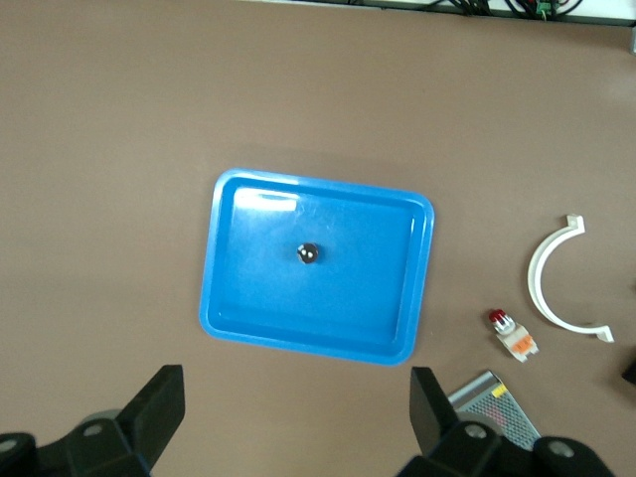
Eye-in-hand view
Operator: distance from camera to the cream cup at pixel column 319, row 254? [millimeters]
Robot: There isn't a cream cup in this view.
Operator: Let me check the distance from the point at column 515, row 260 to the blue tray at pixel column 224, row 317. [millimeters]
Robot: 470 millimeters.
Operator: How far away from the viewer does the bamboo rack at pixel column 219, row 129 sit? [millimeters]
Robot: The camera can't see the bamboo rack from here.
